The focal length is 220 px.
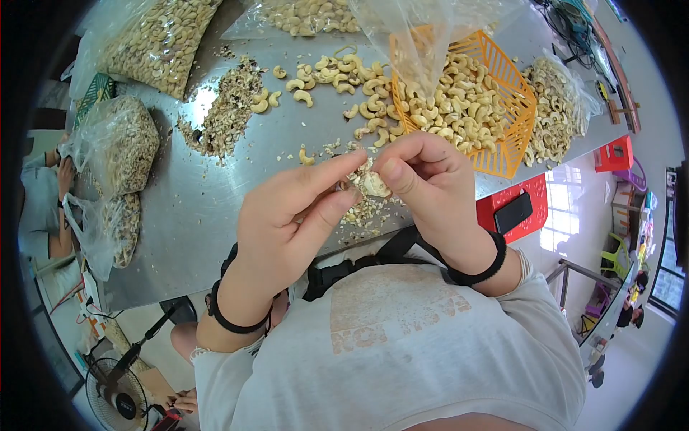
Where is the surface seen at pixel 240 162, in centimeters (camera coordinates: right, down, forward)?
(-16.5, -7.8, 28.2)

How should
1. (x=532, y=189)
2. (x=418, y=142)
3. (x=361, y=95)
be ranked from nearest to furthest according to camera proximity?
(x=418, y=142), (x=361, y=95), (x=532, y=189)

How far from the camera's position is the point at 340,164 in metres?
0.129

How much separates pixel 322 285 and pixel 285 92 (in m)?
0.274

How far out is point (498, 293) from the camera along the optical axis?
216 mm

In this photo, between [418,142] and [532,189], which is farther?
[532,189]

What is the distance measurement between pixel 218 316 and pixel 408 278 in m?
0.205

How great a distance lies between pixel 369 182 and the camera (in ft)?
0.450

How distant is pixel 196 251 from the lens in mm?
294

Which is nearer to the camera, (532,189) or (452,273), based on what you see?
(452,273)

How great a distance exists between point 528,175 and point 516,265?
0.205 meters

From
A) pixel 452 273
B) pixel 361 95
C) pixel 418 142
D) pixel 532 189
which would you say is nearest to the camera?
pixel 418 142

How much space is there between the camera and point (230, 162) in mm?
279

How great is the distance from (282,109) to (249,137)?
2.42 inches

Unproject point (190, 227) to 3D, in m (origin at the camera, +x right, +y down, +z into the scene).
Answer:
(-0.271, 0.019, 0.289)

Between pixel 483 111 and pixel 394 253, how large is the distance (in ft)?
0.844

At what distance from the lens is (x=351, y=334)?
15.1 centimetres

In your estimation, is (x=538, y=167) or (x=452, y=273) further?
(x=538, y=167)

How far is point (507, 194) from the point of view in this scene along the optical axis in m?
0.547

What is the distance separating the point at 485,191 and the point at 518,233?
435mm

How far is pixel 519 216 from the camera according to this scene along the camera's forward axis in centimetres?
54.6

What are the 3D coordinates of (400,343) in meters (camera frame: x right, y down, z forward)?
(0.033, 0.093, 0.141)

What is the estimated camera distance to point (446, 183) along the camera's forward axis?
0.139 metres
